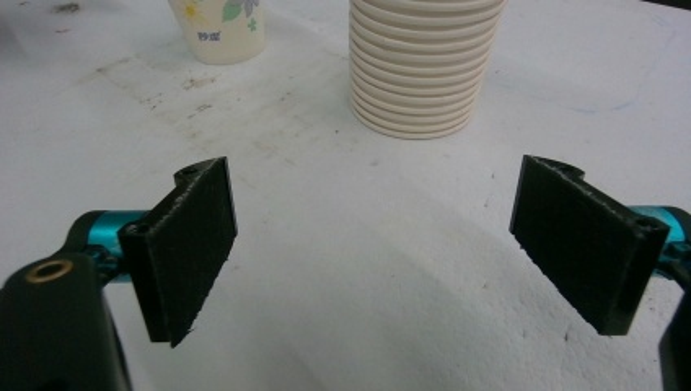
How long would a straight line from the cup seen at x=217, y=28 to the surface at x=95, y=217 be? Roughly 18.4 cm.
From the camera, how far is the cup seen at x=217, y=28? 22.3 cm or so.
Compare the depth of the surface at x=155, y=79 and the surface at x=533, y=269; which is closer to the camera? The surface at x=533, y=269 is closer to the camera.
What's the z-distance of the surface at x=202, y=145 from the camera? 18.3 cm, roughly.
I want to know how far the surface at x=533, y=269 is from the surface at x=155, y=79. Roughly 24.4 cm in a straight line.
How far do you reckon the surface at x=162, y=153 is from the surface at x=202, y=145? Around 2.1 cm, point to point.
